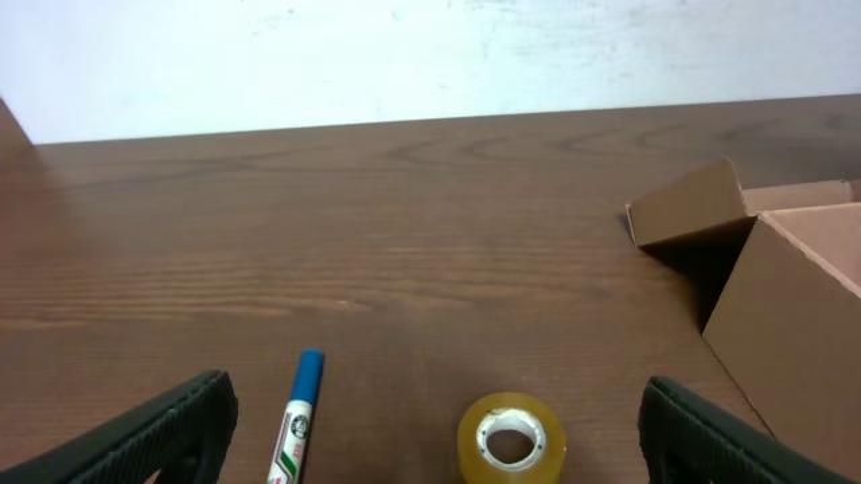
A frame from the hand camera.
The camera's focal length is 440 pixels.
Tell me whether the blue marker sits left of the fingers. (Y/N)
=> Y
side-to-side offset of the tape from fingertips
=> right 3.7 cm
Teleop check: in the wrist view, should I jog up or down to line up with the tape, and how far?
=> down 11.5 cm
